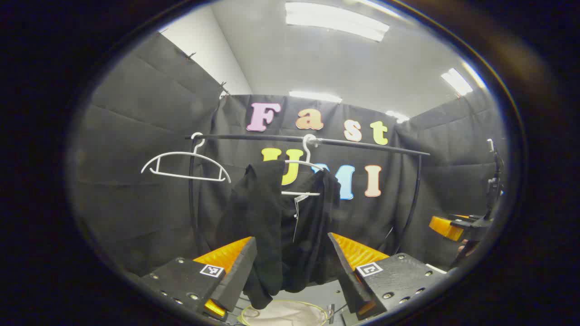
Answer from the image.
From the camera, how far is the black rail at (x=317, y=140)? A rough figure will do.
About 418 mm.
From the camera, how far is the spot at (x=251, y=122)? A rough figure will do.
About 1214 mm.
From the camera, how far is the spot at (x=373, y=72)? A rough figure will do.
About 1793 mm.
From the camera, how far is the spot at (x=202, y=127)? A rough figure will do.
About 1051 mm.
